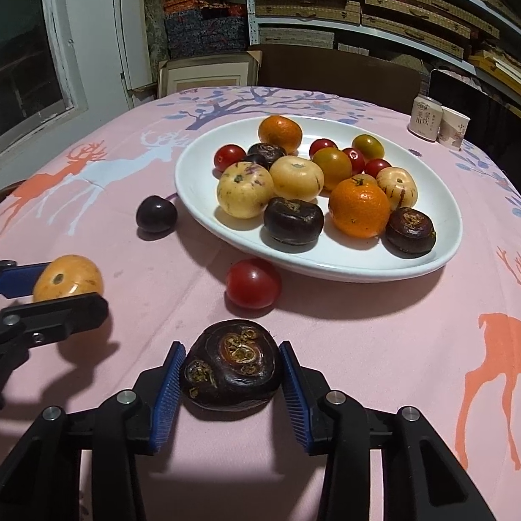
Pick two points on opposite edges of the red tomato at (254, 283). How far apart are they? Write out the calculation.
Real size ≈ 3.1 cm
Edges: (226, 283), (281, 283)
Apparent size = 281 − 226 = 55 px
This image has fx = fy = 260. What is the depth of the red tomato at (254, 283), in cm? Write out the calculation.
Distance = focal length × real size ÷ apparent size = 260 × 3.1 ÷ 55 = 14.7 cm
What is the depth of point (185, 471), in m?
0.098
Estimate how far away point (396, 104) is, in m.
0.861
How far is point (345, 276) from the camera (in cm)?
12.3
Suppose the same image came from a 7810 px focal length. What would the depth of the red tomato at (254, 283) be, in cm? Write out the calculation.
Distance = focal length × real size ÷ apparent size = 7810 × 3.1 ÷ 55 = 440.2 cm
